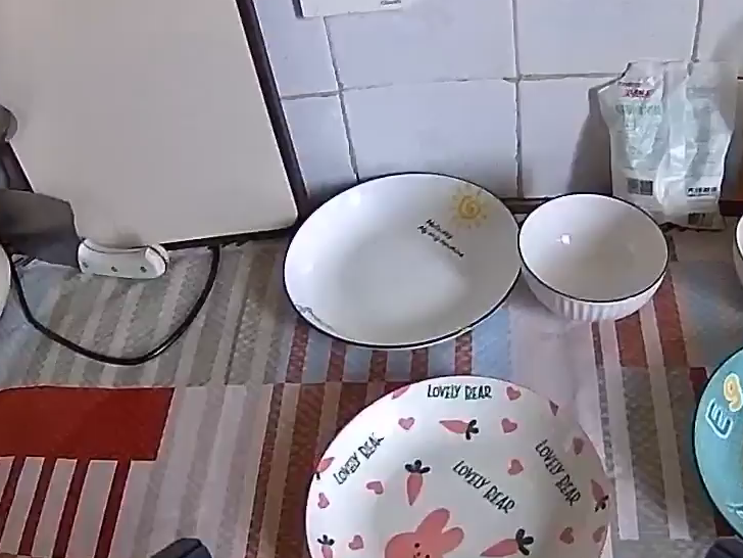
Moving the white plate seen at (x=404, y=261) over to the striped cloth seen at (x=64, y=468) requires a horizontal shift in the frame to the left.
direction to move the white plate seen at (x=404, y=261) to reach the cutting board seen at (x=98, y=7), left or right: left
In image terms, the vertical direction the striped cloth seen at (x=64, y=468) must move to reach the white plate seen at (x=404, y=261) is up.
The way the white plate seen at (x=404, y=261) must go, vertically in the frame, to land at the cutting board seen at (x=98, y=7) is up.
